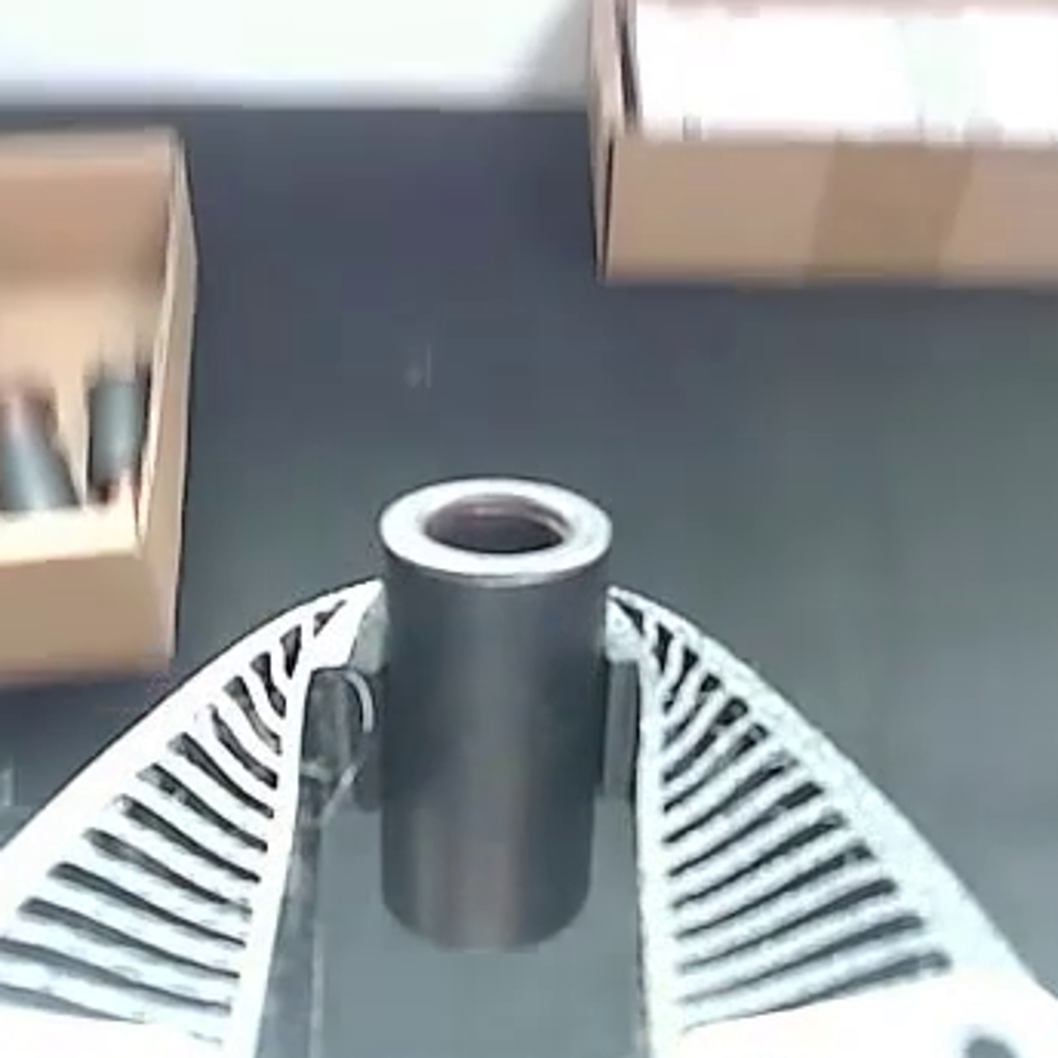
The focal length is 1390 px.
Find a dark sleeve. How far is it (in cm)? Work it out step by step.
Position in the image: (484, 711)
Edges: (380, 712), (604, 715)
Span in pixels = √((604 - 380)² + (715 - 712)²) = 224 px
Physical span ≈ 2.0 cm
Distance from the camera = focal length × physical span / span in pixels = 1390 × 2.0 / 224 = 12.4 cm
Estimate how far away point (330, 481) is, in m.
0.356
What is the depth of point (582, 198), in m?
0.461
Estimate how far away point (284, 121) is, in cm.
49.5
